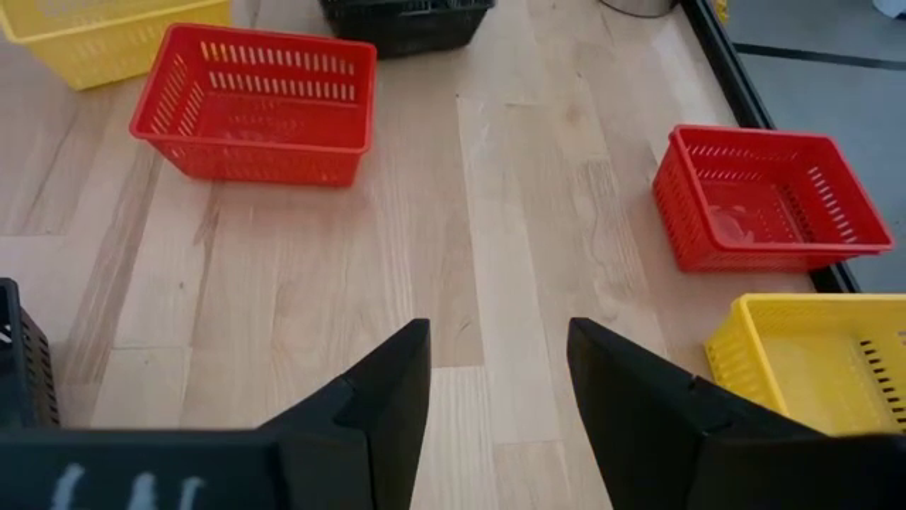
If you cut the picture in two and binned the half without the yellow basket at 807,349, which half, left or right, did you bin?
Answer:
Left.
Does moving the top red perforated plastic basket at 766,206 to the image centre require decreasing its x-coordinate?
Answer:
Yes.
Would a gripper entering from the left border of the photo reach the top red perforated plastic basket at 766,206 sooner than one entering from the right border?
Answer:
No.
